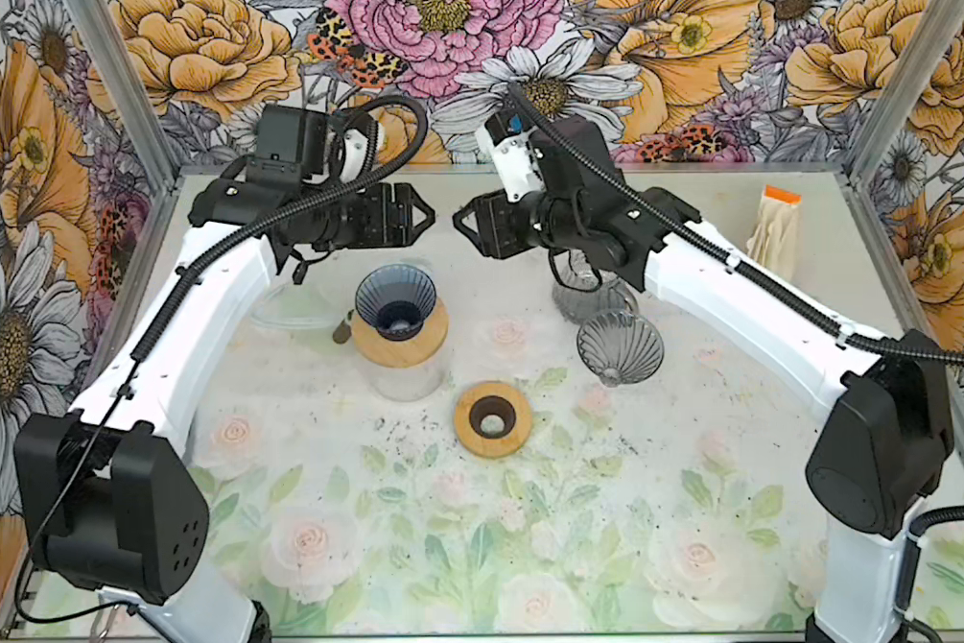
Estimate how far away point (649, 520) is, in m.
0.869
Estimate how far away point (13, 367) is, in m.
0.878
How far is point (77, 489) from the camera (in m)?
0.430
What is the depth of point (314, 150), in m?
0.669
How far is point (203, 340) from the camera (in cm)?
50.5
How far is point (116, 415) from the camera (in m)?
0.456
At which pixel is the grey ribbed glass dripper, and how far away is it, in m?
(621, 347), 0.976 m
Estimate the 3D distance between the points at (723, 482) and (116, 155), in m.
0.993
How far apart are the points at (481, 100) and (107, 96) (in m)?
0.569
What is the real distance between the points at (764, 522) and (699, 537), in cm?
8.5
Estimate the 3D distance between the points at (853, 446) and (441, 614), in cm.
51.5
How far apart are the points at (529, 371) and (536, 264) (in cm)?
19.6
